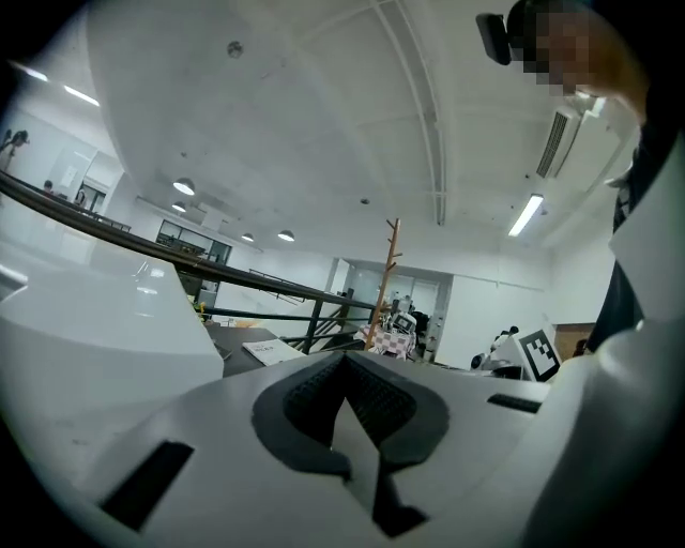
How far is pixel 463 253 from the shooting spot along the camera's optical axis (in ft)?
10.84

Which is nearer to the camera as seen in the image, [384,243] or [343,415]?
[343,415]

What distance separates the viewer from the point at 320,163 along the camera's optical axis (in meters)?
2.96

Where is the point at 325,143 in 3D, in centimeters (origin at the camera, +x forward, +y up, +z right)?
(247.6, 238.7, -28.9)

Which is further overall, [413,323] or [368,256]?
[368,256]

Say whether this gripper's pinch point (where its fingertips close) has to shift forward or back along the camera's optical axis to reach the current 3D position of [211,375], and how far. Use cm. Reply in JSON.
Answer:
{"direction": "back", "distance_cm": 5.8}

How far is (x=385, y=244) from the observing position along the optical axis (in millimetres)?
4120

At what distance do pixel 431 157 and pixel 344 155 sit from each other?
5.186 ft

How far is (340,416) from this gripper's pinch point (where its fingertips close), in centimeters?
36.9

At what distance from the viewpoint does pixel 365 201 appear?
9.821ft

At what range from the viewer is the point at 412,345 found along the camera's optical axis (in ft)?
7.08

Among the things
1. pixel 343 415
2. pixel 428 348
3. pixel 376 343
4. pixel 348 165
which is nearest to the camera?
pixel 343 415

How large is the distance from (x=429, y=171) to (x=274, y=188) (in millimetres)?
3785

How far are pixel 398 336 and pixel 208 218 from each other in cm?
647.5

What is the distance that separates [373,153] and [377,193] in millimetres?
1083

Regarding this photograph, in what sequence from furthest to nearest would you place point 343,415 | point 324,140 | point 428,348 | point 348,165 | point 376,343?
point 428,348 > point 348,165 > point 324,140 > point 376,343 > point 343,415

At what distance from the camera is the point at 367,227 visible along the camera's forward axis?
447.1 cm

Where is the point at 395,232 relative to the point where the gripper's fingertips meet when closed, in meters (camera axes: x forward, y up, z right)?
(1.064, 0.372, 0.399)

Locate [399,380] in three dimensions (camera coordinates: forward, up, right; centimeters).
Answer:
(6.7, -5.0, 2.8)

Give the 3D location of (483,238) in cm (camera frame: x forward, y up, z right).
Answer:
(315.5, 88.9, 343.5)

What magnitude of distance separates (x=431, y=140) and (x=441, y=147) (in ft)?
0.58

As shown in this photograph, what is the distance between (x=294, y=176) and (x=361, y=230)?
89.88 inches

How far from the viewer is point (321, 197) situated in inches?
159.96

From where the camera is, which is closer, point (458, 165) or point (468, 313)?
point (458, 165)

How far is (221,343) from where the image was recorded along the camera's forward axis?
18.91 inches

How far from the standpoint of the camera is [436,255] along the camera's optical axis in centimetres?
359.2

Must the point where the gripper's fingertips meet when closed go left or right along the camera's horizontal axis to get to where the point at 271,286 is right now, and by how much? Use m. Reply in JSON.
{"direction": "left", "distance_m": 0.435}
